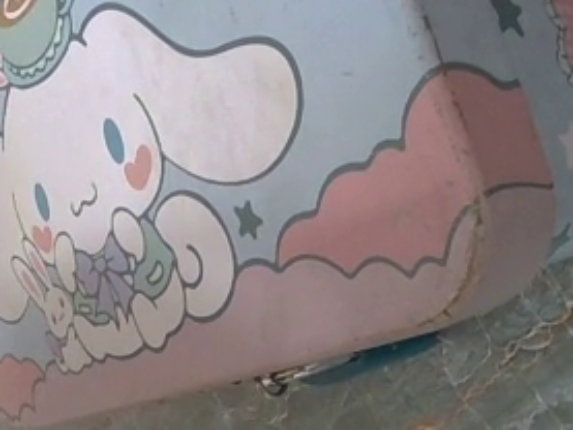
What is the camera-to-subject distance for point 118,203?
145 mm

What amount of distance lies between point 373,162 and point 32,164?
9.5cm

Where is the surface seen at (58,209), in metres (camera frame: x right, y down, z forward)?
(-0.046, -0.001, 0.164)

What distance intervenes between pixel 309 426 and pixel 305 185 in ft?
0.461

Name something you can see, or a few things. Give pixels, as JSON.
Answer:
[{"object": "padlock", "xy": [400, 350]}, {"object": "clasp", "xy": [278, 381]}]

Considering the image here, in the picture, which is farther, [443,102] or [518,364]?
[518,364]

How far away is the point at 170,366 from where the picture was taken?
141mm

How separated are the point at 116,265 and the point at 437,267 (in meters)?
0.074

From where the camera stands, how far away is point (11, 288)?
0.619 ft

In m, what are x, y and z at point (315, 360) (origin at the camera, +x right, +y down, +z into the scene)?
(0.004, 0.021, 0.115)

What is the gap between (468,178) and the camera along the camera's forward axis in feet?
0.297

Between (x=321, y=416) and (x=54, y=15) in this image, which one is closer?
(x=54, y=15)

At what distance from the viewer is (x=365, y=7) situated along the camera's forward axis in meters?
0.096

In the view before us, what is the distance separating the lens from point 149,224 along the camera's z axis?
139 mm

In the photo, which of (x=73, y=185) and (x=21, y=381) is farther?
(x=21, y=381)

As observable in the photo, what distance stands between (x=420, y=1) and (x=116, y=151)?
0.068m

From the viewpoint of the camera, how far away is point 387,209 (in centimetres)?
9.9

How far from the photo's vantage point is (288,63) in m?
0.107
